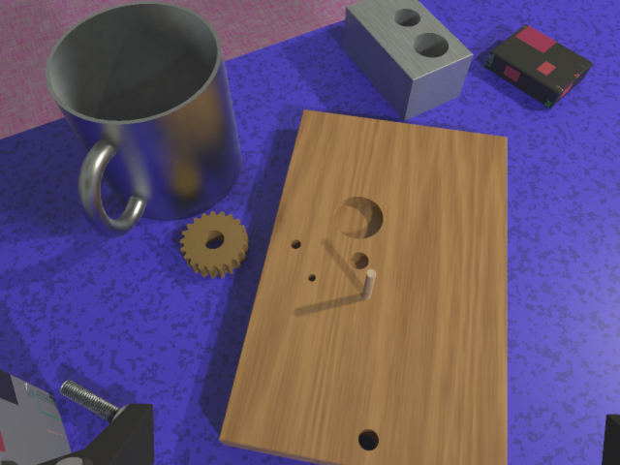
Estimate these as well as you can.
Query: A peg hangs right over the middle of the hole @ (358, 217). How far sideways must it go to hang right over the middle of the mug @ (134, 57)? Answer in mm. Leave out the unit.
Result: 128
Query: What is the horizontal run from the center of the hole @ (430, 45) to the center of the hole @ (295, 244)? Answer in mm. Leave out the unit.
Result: 163
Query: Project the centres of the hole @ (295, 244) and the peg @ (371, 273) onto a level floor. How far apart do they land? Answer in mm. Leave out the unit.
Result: 49
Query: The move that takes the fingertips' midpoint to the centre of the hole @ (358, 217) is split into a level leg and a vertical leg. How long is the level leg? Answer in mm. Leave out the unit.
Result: 136
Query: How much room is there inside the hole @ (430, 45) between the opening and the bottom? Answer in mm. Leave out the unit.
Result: 17
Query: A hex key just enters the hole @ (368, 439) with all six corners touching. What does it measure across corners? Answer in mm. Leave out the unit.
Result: 9
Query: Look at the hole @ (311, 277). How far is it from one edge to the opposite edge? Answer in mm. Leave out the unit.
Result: 4
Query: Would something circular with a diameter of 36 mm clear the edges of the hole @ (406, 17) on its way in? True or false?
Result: False
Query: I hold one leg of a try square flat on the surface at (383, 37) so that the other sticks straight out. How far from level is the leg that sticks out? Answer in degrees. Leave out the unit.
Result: 89
